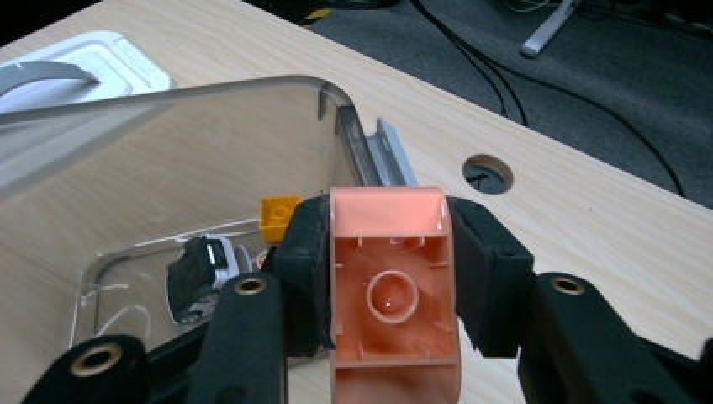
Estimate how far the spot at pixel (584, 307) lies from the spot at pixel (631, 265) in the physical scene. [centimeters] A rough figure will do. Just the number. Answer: 32
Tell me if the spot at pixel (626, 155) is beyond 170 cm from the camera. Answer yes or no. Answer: No
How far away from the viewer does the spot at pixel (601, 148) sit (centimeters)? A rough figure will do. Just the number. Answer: 126
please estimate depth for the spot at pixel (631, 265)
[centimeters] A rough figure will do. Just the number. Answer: 31
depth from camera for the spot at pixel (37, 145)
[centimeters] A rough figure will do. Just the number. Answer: 21
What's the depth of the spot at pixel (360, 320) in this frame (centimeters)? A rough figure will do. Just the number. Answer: 9
